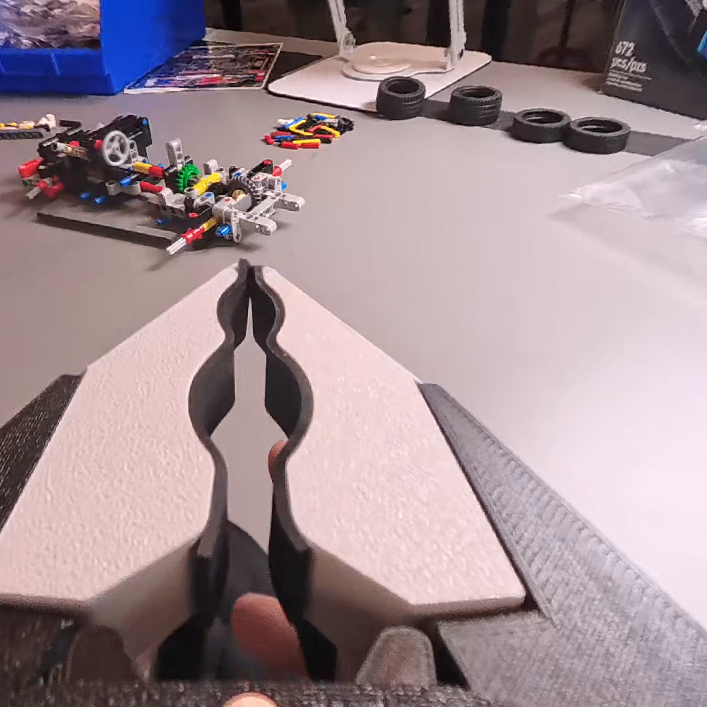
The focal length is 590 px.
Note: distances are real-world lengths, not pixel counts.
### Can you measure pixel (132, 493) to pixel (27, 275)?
32.8 cm

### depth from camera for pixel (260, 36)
80.1 cm

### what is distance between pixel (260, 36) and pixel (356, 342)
84.0 cm

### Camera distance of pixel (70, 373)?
27.6 cm

